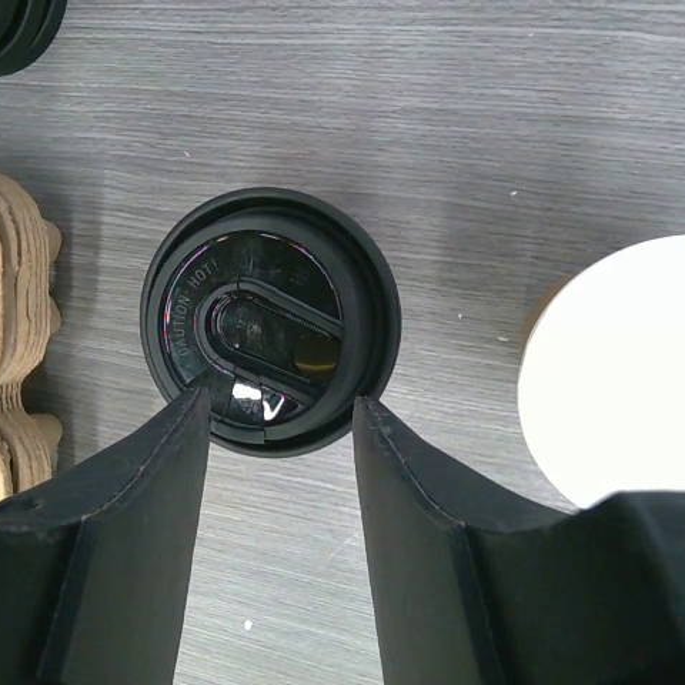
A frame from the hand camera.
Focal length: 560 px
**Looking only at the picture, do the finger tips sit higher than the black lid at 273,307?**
no

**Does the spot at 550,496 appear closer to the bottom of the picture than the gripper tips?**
yes

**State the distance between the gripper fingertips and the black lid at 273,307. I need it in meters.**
0.035 meters

